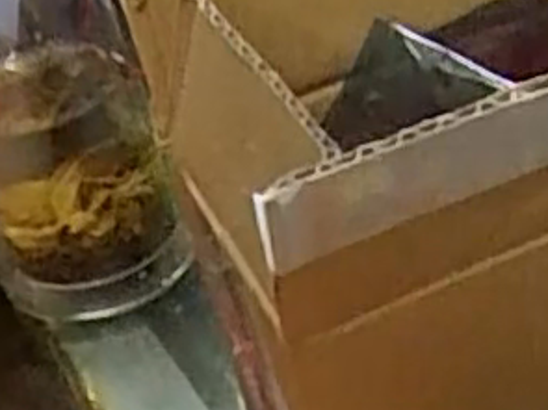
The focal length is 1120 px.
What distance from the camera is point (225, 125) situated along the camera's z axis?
9.31 inches

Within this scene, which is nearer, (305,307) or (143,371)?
(305,307)

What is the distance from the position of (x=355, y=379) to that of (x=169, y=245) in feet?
0.51

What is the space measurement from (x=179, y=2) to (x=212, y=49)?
0.066 feet

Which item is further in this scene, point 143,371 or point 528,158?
point 143,371

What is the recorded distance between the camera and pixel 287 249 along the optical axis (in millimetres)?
195

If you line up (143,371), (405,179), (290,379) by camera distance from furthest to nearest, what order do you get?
(143,371)
(290,379)
(405,179)

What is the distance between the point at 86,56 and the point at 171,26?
10.8 centimetres

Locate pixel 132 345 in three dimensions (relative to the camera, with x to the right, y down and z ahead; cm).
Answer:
(-4.2, 4.3, 36.2)

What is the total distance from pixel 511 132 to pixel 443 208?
19 mm

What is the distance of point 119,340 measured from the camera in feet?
1.19

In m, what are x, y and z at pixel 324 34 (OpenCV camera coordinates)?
(0.012, -0.042, 0.276)

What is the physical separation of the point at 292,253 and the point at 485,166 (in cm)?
3.9

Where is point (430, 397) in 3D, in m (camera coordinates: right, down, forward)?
(0.033, 0.041, 0.237)

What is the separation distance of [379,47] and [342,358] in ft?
0.29

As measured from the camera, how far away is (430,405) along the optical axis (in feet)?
0.78

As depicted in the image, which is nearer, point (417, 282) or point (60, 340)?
point (417, 282)

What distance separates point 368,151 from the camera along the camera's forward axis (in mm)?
190

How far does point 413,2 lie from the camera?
0.905ft

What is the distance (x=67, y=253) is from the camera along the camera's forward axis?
358mm

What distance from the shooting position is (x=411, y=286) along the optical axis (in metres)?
0.22

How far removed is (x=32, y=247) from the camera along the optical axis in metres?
0.36

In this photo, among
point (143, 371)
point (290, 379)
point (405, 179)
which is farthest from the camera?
point (143, 371)
